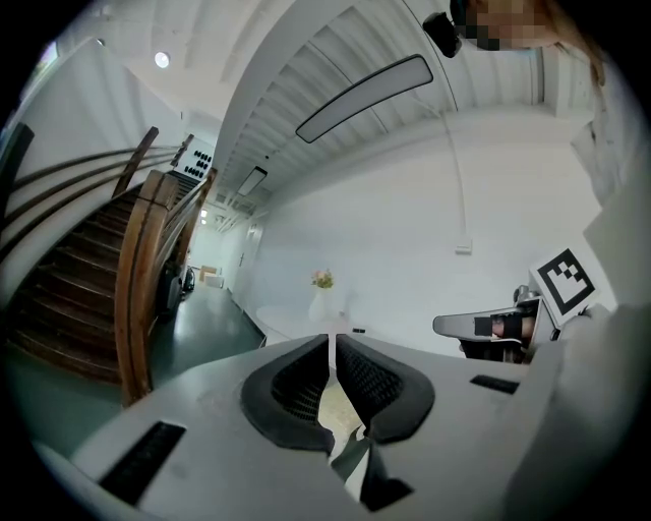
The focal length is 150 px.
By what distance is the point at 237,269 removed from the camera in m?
3.40

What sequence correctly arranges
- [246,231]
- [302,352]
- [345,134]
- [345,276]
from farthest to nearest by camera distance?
[246,231]
[345,134]
[345,276]
[302,352]

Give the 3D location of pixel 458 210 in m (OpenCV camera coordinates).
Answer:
(0.755, -0.286, 0.712)

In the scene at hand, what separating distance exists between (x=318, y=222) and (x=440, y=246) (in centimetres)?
117.5

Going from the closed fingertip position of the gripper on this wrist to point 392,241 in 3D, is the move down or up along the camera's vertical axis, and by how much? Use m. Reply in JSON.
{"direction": "up", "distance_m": 0.172}

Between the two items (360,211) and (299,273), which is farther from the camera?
(299,273)

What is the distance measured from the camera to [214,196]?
340.0 centimetres

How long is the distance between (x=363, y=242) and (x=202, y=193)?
2.62 m

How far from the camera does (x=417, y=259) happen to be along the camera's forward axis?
2.733 feet

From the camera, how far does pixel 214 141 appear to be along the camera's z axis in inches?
155.94

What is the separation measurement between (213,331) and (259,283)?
3.161ft

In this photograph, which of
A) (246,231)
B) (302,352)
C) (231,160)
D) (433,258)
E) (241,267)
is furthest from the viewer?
(246,231)

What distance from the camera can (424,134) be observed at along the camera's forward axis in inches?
37.19

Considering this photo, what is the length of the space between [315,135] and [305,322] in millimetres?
1495

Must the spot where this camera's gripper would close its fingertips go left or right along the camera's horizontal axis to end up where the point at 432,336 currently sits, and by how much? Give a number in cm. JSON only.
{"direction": "right", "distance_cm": 53.4}

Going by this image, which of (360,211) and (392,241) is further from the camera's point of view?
(360,211)

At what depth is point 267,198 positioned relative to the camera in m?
3.18

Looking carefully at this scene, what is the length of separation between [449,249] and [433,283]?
0.675ft

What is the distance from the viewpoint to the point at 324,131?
1.10m

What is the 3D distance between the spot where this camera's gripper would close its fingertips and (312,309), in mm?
813

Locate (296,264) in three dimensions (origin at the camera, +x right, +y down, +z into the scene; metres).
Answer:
(-0.352, 0.054, 1.691)

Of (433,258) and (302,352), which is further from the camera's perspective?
(433,258)

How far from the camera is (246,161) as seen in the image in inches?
84.10

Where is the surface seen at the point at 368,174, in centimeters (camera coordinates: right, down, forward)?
(37.2, -77.8, 128.0)

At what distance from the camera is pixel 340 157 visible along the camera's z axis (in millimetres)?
1686

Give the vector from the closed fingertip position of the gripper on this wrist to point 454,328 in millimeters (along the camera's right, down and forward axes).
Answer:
(145, 30, 36)

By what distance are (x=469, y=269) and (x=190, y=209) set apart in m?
2.90
